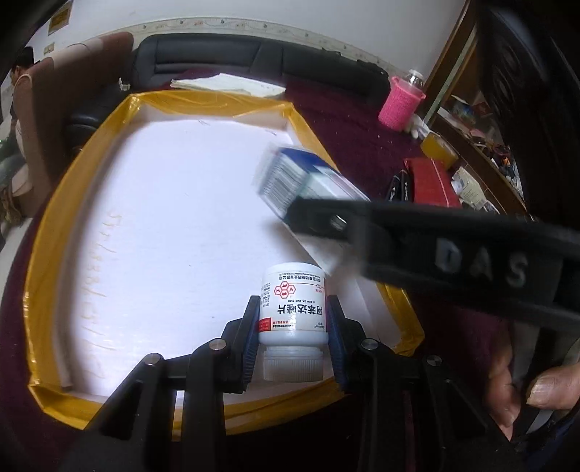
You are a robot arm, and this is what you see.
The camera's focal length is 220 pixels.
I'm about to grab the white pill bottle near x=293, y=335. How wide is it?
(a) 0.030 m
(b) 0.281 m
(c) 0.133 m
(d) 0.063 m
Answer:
a
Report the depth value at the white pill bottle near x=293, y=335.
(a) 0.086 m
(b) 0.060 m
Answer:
a
